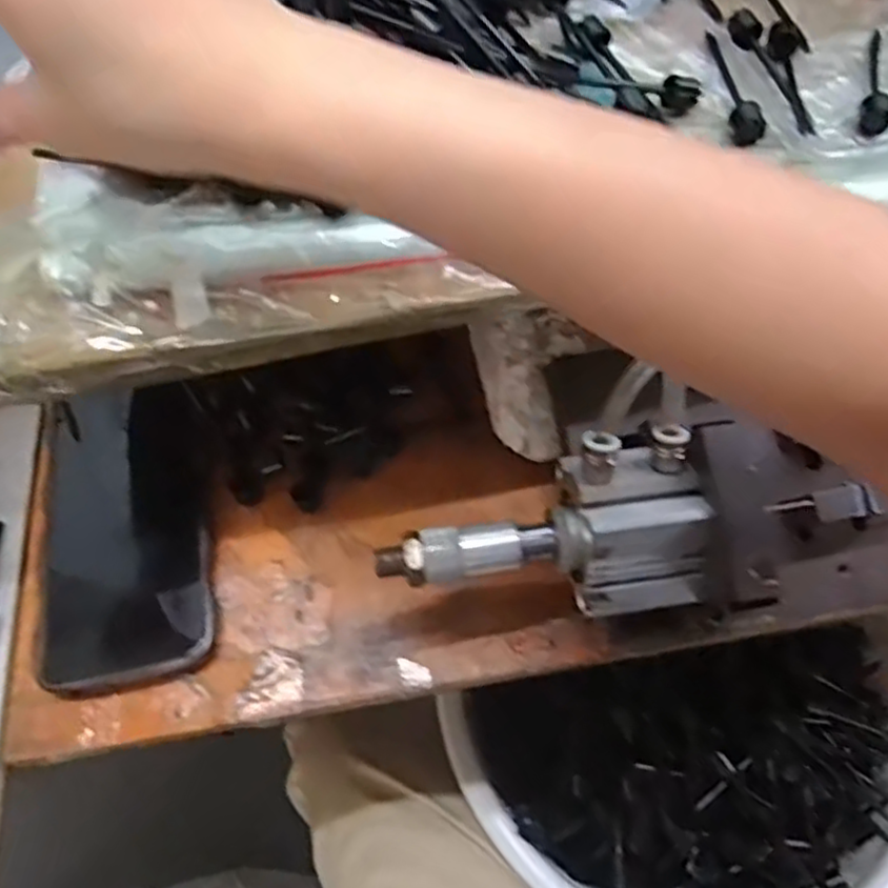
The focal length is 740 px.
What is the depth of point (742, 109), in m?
0.355
